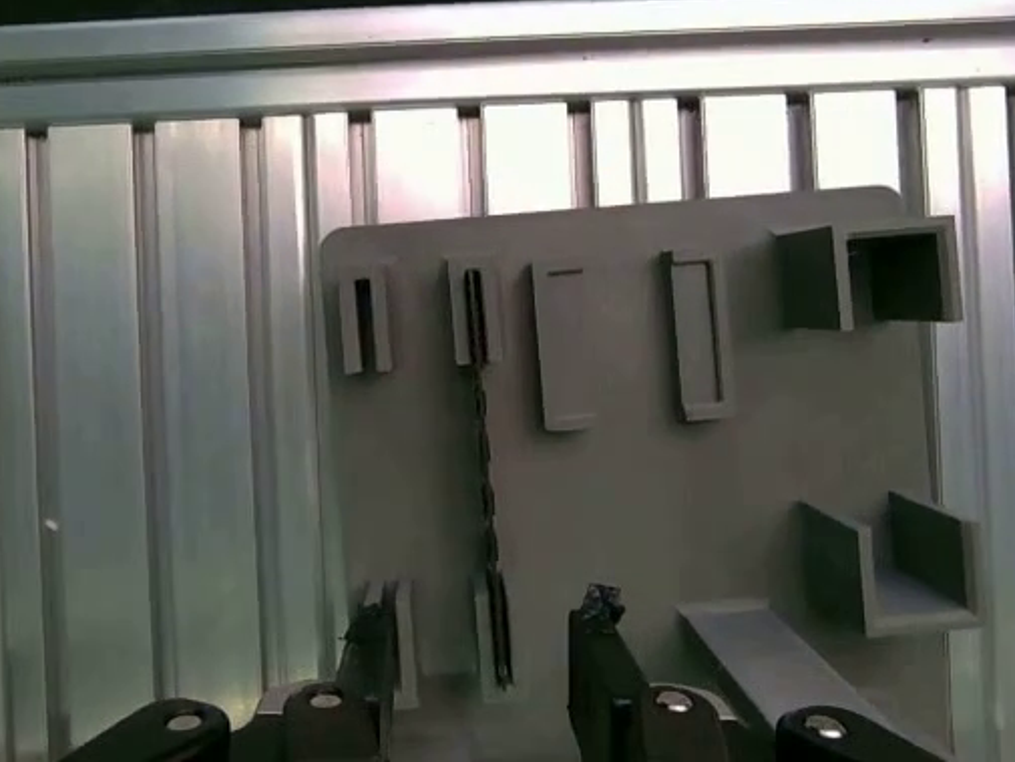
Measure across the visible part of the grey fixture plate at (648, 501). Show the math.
True span ≈ 20.9 cm
Opposite edges: (339, 502), (929, 463)
Apparent span = √((929 - 339)² + (502 - 463)²) = 591 px
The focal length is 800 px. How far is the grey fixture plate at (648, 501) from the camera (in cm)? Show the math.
Depth = focal length · true span / apparent span = 800 · 20.9 / 591 = 28.3 cm
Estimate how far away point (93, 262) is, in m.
0.29
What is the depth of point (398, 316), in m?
0.28
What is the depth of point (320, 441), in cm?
28.6
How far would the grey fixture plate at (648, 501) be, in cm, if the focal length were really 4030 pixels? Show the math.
Depth = focal length · true span / apparent span = 4030 · 20.9 / 591 = 142.5 cm
